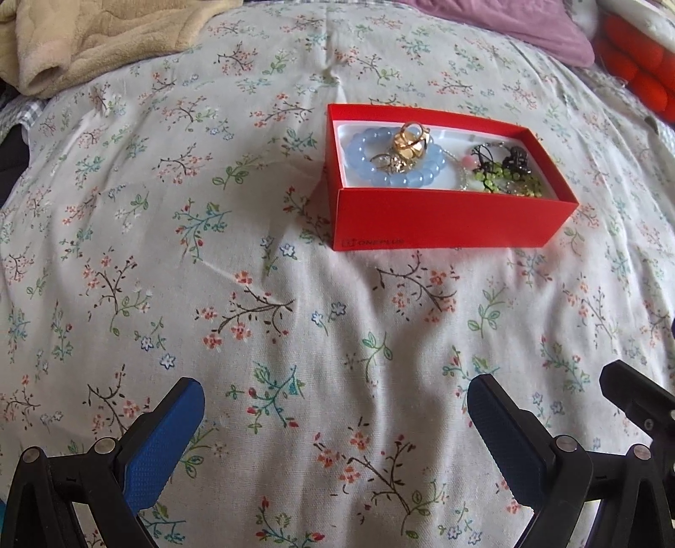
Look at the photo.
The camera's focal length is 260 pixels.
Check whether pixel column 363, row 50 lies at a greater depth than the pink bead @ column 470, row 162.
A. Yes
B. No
A

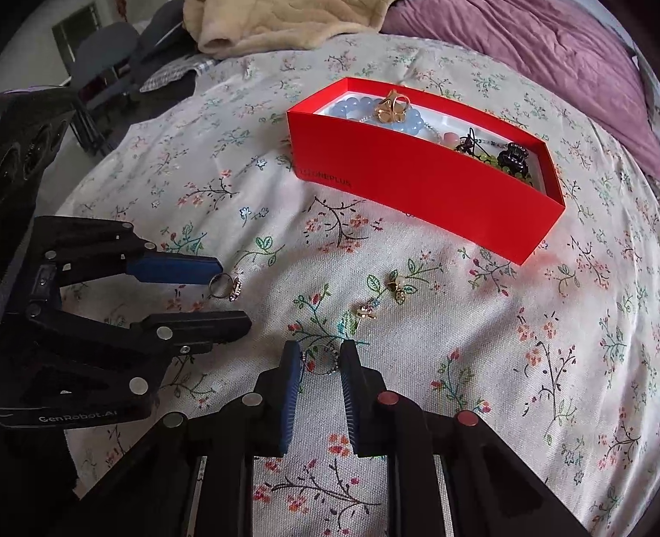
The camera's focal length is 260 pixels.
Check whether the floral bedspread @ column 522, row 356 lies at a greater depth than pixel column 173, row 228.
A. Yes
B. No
B

